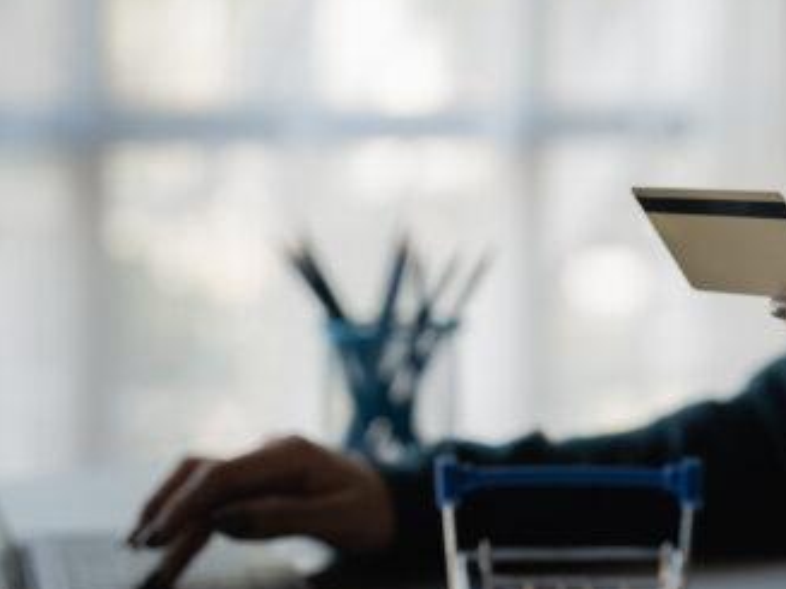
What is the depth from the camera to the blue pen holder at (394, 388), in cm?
160.5
